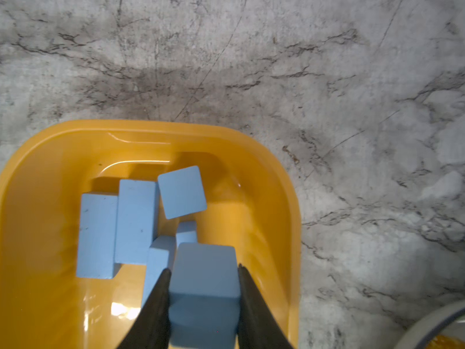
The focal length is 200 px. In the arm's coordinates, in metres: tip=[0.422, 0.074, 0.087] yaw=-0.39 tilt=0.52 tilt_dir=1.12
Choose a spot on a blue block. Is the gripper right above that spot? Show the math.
Blue block: pixel (204, 287)
Spot straight below the gripper: (205, 280)
Offset right in the picture: about -0.001 m
Offset up in the picture: about 0.007 m (as if seen from straight overhead; perspective puts the point's pixel below the landing spot)
Picture right, in the arm's axes = (cos(yaw), sin(yaw)) = (cos(-0.39), sin(-0.39)) = (0.925, -0.380)
Picture up, in the arm's axes = (-sin(yaw), cos(yaw)) = (0.380, 0.925)
Move = offset right * picture right + offset up * picture up = -0.001 * (0.925, -0.380) + 0.007 * (0.380, 0.925) = (0.002, 0.007) m
New position = tip + move = (0.422, 0.074) + (0.002, 0.007) = (0.424, 0.081) m
Distance to move = sqrt(0.002^2 + 0.007^2) = 0.007 m
Lined up (within 0.02 m)? 0.007 < 0.02, so yes
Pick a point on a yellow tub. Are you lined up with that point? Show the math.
Yellow tub: pixel (144, 126)
Spot straight below the gripper: (205, 280)
Offset right in the picture: about -0.033 m
Offset up in the picture: about 0.072 m
Picture right, in the arm's axes = (cos(yaw), sin(yaw)) = (cos(-0.39), sin(-0.39)) = (0.925, -0.380)
Picture up, in the arm's axes = (-sin(yaw), cos(yaw)) = (0.380, 0.925)
Move = offset right * picture right + offset up * picture up = -0.033 * (0.925, -0.380) + 0.072 * (0.380, 0.925) = (-0.003, 0.079) m
New position = tip + move = (0.422, 0.074) + (-0.003, 0.079) = (0.419, 0.153) m
Distance to move = sqrt((-0.003)^2 + 0.079^2) = 0.079 m
Lined up (within 0.02 m)? 0.079 >= 0.02, so no
